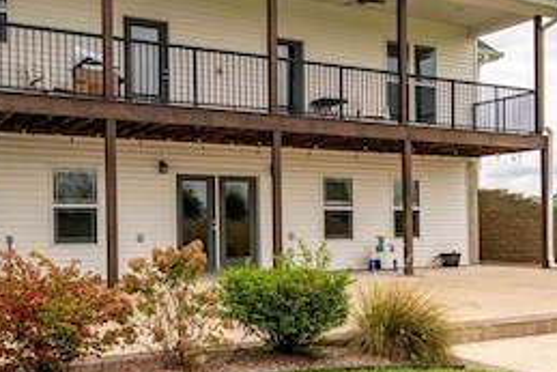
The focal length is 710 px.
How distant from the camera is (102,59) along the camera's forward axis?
12.5m

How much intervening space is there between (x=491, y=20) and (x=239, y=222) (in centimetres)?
765

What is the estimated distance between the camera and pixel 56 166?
1321 cm

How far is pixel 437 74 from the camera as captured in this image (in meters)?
17.0

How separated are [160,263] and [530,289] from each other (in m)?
7.50

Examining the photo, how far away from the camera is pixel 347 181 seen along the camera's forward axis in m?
16.0

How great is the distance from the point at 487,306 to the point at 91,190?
775cm

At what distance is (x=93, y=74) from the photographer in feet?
39.4

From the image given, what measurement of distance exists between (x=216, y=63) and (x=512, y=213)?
8352 millimetres

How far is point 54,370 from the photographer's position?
5.35 meters

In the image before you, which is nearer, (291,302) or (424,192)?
(291,302)

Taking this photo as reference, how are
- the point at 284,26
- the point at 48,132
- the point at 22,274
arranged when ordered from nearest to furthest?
the point at 22,274, the point at 48,132, the point at 284,26

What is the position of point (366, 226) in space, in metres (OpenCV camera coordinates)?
(2.07, 0.95, 16.11)

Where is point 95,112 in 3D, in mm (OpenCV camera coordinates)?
(-2742, -1092, 11333)

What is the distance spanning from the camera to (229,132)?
13.1 meters

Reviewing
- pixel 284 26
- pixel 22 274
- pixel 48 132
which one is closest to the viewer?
pixel 22 274

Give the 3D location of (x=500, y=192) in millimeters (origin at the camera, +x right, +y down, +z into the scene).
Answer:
(5764, 168, 17766)

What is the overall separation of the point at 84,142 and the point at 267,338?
8265mm

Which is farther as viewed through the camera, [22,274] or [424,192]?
[424,192]

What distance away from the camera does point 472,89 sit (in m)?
17.1

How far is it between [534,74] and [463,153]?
8.34 feet

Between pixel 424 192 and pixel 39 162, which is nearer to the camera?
pixel 39 162

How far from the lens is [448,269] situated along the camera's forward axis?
15.8 meters
